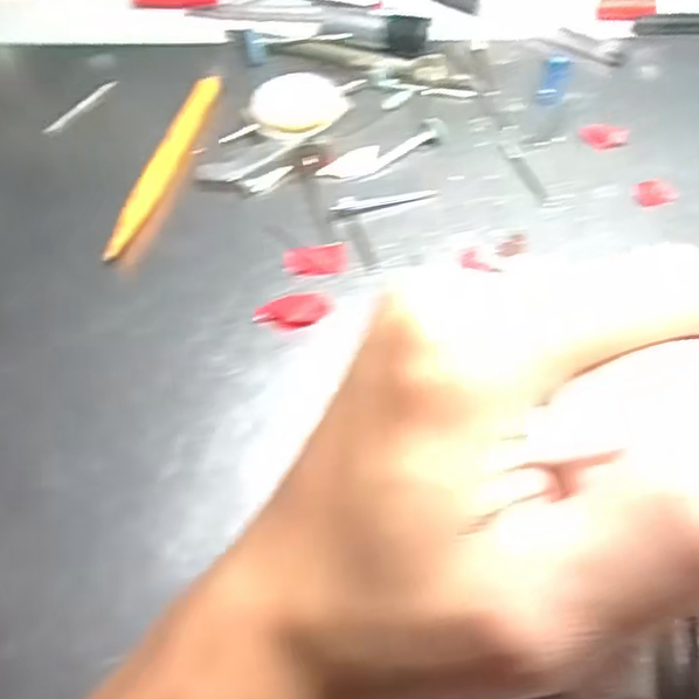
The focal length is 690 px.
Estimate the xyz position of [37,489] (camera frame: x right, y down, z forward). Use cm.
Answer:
(-10.7, 4.8, 24.1)

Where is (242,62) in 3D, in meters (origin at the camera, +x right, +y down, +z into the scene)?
(-0.054, -0.146, 0.355)

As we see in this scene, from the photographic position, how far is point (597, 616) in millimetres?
93

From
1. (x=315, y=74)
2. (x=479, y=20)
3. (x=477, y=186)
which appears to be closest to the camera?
(x=477, y=186)

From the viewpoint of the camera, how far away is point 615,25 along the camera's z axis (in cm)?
35.9

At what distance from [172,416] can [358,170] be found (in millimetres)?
135

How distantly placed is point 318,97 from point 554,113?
0.111 meters

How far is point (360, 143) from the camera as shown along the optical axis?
0.314 m

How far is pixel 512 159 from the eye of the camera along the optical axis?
1.006 ft

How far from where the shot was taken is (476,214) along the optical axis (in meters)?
0.291

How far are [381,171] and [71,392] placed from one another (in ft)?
0.520

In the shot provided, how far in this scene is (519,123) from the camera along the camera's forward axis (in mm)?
318

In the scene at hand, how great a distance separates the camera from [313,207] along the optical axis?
0.973 feet

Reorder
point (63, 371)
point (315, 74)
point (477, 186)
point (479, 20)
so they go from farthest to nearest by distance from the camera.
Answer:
point (479, 20)
point (315, 74)
point (477, 186)
point (63, 371)

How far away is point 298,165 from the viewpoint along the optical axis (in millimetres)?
305

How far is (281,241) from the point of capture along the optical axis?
29.1 cm

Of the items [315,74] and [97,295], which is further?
[315,74]

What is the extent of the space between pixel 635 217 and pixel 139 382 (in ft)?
0.685

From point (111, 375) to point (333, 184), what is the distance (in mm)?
122

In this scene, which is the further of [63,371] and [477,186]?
[477,186]

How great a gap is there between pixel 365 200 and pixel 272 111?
0.069 m

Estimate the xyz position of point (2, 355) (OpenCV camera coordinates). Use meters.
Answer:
(-0.137, 0.003, 0.278)

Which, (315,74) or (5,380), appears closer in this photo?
(5,380)
